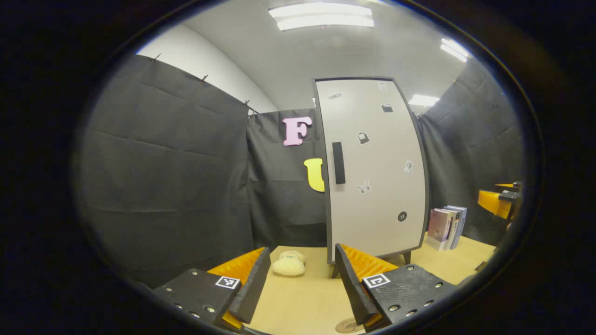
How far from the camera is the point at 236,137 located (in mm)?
1187

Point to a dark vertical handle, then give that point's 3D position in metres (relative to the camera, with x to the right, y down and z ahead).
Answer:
(338, 163), at (0.132, -0.023, 0.458)

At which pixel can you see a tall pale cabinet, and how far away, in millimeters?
(377, 172), 439 millimeters

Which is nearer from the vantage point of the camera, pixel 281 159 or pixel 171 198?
pixel 171 198

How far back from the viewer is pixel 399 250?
369mm

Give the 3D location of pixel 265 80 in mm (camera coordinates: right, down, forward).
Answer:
(-574, -1851, 2245)

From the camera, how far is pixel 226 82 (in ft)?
4.91

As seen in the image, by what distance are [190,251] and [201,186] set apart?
0.46 meters

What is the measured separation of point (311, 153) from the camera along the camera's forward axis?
49.47 inches

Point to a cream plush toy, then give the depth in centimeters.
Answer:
(288, 264), 51.6 centimeters

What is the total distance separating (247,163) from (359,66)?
7.605 ft

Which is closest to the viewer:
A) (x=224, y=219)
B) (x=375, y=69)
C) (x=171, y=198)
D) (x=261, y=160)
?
(x=171, y=198)

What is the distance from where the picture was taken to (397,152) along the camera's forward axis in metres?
0.43

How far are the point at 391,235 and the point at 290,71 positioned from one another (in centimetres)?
272.4

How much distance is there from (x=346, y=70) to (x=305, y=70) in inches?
26.60

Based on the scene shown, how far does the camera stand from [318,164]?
1.21 m

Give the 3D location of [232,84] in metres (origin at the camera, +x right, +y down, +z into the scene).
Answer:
(-0.896, -1.346, 1.620)

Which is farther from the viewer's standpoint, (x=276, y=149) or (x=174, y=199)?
(x=276, y=149)

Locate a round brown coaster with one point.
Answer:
(347, 325)

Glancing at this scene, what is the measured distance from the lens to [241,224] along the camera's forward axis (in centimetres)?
101.3

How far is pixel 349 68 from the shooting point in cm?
176.1
